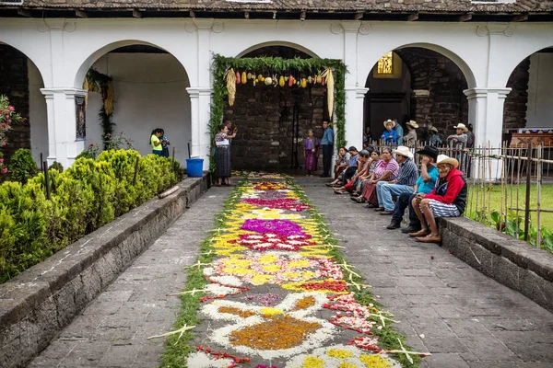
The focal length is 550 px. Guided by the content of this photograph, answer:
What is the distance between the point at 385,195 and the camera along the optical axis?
930 cm

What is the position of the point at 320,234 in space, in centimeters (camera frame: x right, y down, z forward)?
(60, 69, 755)

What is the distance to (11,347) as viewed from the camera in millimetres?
3201

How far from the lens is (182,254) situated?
6301mm

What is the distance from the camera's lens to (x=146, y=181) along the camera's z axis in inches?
332

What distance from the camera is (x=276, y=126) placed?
19.2 metres

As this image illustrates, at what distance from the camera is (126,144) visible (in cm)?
1784

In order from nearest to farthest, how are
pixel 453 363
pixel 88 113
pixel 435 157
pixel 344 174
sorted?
pixel 453 363
pixel 435 157
pixel 344 174
pixel 88 113

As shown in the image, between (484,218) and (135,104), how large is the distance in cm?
1351

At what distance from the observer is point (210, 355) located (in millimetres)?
3508

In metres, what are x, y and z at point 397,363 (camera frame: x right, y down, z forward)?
(0.75, 1.11, 3.40)

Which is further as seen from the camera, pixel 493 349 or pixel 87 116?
pixel 87 116

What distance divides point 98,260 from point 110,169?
2.48 metres

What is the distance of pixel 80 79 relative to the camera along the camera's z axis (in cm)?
1454

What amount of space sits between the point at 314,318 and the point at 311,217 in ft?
15.8

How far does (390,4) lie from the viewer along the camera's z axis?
13.9 metres

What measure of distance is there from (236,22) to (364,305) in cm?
1099

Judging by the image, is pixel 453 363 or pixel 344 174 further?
pixel 344 174

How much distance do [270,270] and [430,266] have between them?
5.69 feet

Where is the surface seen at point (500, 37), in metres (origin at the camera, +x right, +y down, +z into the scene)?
(5.82, -3.81, 14.29)

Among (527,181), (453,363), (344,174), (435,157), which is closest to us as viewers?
(453,363)

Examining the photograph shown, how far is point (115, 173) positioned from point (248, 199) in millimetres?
3928

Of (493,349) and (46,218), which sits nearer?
(493,349)
